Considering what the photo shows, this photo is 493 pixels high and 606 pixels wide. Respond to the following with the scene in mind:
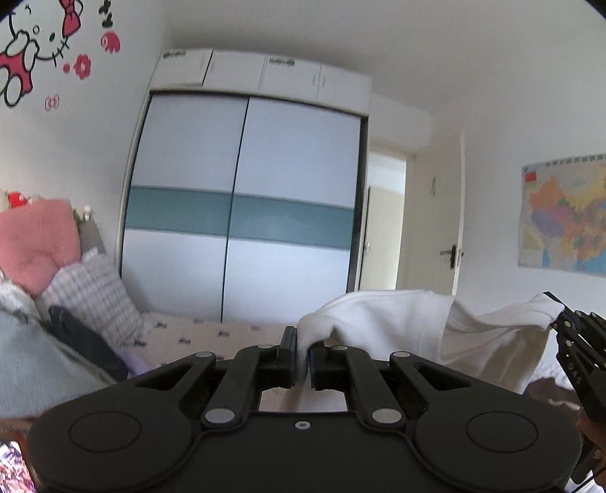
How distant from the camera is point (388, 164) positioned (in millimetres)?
3255

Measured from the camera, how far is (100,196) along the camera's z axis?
1.387 metres

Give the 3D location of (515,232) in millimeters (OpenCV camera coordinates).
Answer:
(1494, -240, 1609)

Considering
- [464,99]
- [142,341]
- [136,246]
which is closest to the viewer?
[142,341]

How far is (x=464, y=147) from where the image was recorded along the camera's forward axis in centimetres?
198.8

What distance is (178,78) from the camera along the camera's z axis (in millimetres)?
1686

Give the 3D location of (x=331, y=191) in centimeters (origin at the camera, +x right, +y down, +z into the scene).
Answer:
(19.0, -53.4, 199.6)

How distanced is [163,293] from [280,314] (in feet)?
2.794

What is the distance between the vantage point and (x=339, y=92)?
1.935 metres

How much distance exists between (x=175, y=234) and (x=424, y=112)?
8.741 ft

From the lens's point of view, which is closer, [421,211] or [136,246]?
[136,246]

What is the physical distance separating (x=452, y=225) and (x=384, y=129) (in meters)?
1.189

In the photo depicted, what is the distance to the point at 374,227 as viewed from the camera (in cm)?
389.4

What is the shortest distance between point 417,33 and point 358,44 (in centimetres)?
49.1

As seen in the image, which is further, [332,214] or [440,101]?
[440,101]

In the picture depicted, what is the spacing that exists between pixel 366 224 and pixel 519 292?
2.634 meters

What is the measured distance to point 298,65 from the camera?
6.096 ft

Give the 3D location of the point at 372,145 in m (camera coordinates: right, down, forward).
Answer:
(0.714, -1.273, 2.751)

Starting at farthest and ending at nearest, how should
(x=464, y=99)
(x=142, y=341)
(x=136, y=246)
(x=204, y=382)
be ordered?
(x=464, y=99) → (x=136, y=246) → (x=142, y=341) → (x=204, y=382)

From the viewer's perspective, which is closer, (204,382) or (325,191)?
(204,382)

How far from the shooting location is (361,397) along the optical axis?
0.067 metres

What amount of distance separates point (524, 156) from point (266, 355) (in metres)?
2.291

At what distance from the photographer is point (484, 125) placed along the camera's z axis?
1.825 metres
